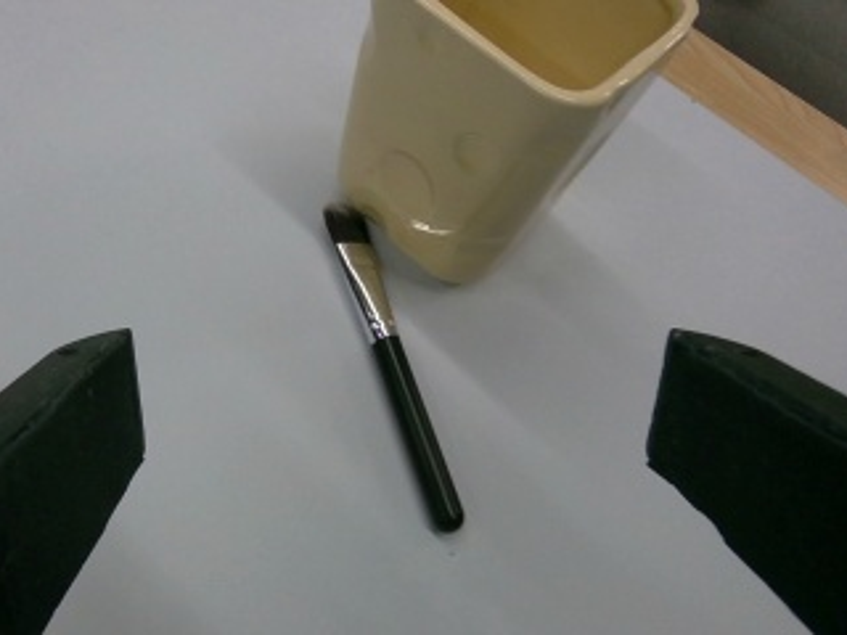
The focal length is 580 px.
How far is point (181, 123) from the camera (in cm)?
26.5
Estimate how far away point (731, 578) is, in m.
0.206
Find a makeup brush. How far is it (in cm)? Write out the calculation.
Location: (345, 223)
Endpoints: (339, 206), (448, 529)
Span in the image = √((448 - 339)² + (529 - 206)²) = 341 px
Actual span ≈ 13.6 cm
Depth = focal length · actual span / span in the image = 580 · 13.6 / 341 = 23.1 cm
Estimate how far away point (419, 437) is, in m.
0.207
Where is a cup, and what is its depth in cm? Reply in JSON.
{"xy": [498, 85], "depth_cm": 15.7}
